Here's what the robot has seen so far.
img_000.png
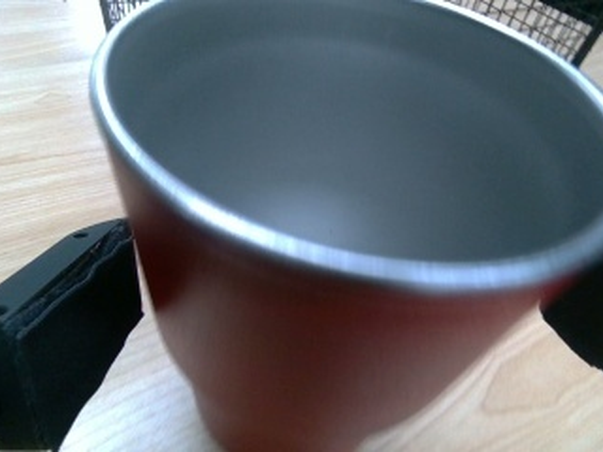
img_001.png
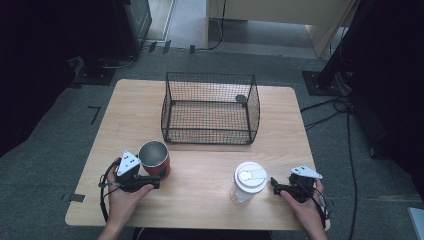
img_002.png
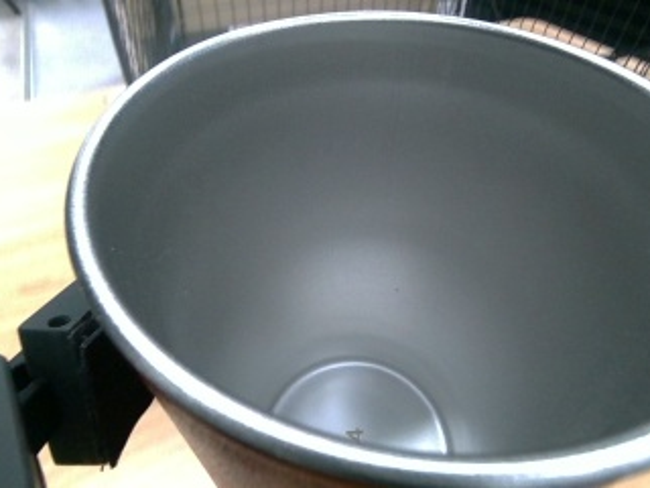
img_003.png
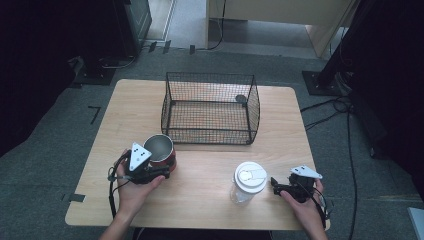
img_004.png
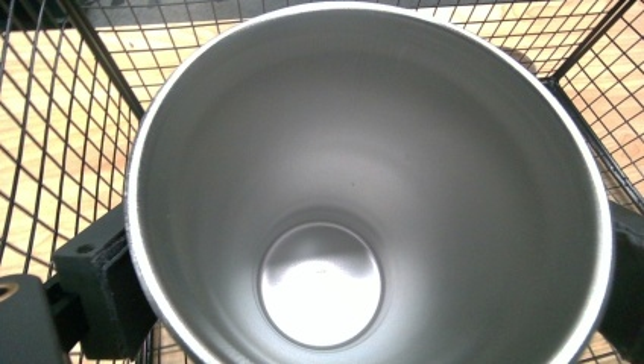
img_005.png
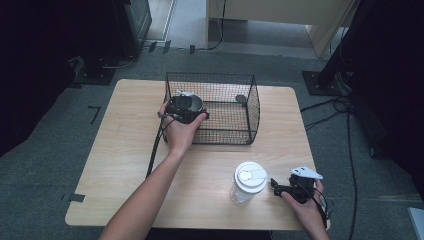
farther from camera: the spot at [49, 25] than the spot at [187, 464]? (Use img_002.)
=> yes
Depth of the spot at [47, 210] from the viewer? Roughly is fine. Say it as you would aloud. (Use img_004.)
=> twenty centimetres
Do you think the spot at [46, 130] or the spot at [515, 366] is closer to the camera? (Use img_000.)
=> the spot at [515, 366]
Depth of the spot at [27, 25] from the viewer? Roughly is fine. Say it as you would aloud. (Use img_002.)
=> two hundred thirty-two centimetres
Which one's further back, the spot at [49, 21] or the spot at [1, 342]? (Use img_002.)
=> the spot at [49, 21]
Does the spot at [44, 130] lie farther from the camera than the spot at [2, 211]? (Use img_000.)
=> yes
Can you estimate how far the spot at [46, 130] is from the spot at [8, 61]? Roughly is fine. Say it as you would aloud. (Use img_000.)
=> ten centimetres
